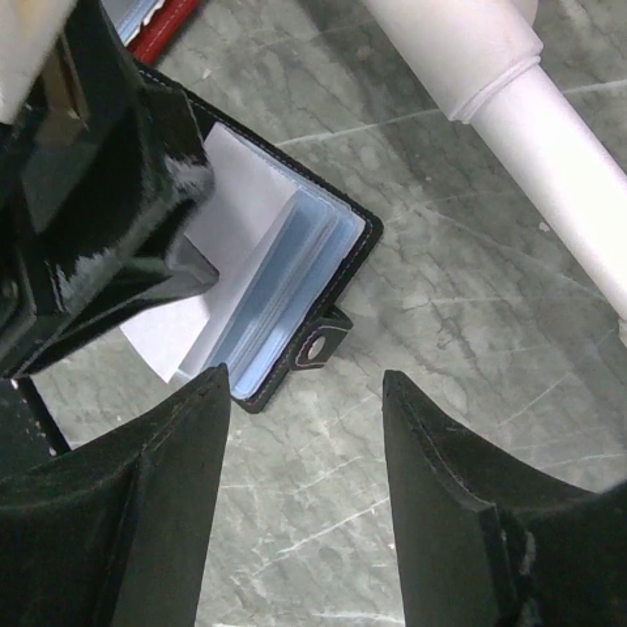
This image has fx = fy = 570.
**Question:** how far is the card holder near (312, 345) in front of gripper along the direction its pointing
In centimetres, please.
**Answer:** I'd say 6.1cm.

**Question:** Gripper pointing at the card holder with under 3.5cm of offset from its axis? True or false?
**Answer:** False

